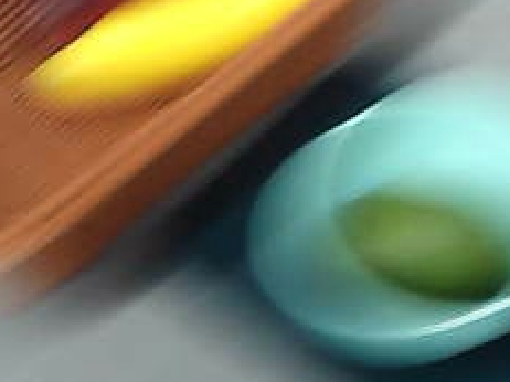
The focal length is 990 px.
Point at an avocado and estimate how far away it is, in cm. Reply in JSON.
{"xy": [425, 246], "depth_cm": 39.0}
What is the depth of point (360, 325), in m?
0.394
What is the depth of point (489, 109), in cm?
42.7
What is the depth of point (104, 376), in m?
0.434
